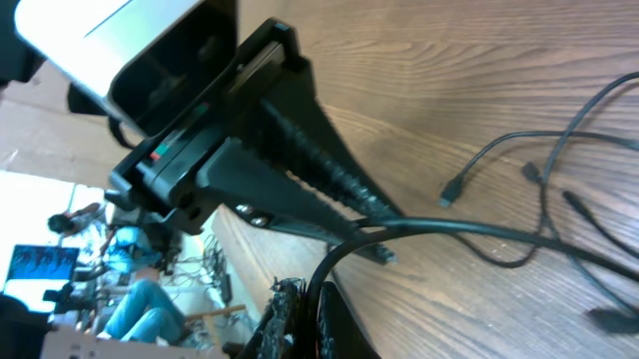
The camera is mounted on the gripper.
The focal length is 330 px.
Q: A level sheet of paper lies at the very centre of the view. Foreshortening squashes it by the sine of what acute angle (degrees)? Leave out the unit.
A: 38
